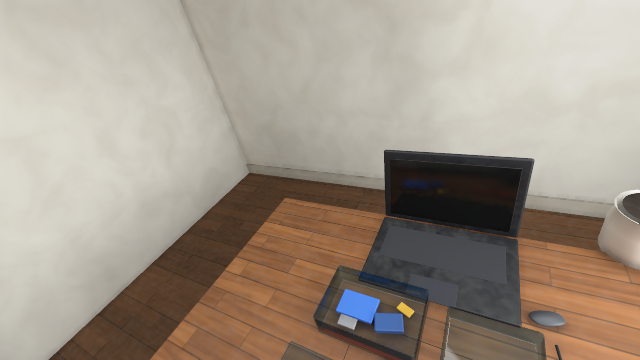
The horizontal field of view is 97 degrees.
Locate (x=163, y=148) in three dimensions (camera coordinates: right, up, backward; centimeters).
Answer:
(-138.6, 27.9, -253.3)

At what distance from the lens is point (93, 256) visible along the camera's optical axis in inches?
84.56

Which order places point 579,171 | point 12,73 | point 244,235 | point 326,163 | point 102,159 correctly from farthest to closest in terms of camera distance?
point 326,163 → point 244,235 → point 102,159 → point 579,171 → point 12,73

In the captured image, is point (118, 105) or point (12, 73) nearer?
point (12, 73)

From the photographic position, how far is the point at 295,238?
1347mm

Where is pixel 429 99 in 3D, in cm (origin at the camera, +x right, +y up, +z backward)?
(79.1, 58.1, -206.5)

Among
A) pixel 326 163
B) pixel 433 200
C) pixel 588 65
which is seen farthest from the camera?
pixel 326 163

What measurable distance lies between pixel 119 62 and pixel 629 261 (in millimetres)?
3026

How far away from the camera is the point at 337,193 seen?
2.83 metres

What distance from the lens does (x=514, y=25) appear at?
1616 millimetres

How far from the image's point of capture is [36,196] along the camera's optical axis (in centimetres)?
183.0

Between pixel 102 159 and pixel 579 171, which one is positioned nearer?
pixel 579 171

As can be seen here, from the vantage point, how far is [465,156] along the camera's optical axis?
1.06 metres

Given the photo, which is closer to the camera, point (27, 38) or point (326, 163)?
point (27, 38)

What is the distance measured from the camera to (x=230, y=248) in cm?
250.6

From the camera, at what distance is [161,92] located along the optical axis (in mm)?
2463

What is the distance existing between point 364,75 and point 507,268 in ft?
5.39

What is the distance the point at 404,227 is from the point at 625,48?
59.55 inches

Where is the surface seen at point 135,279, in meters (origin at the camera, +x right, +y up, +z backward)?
(-1.570, -0.847, -2.434)

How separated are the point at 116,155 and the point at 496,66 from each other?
2747mm

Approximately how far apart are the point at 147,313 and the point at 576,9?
3.27 m

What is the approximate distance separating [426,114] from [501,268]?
1398mm

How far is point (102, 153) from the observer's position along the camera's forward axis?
212.6 cm
